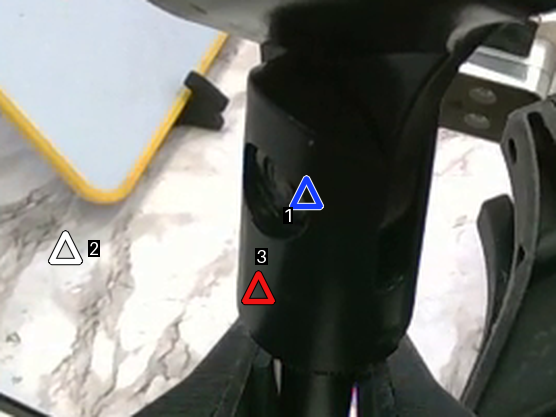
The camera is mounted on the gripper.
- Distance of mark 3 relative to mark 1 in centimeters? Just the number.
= 1.9
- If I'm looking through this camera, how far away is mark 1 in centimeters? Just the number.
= 9.6
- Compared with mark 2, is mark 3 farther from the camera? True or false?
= false
